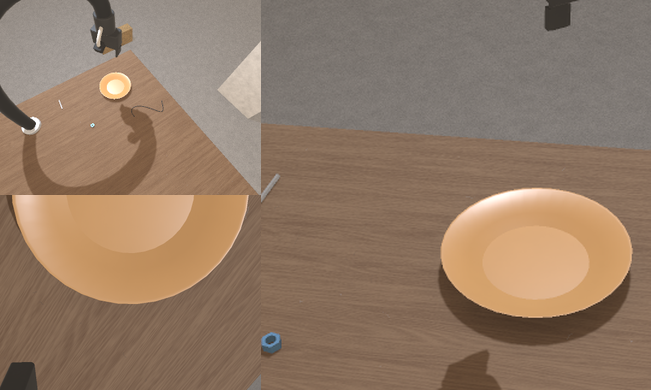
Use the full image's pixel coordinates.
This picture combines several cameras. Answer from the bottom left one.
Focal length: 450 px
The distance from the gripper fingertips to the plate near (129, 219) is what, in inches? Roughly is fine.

11

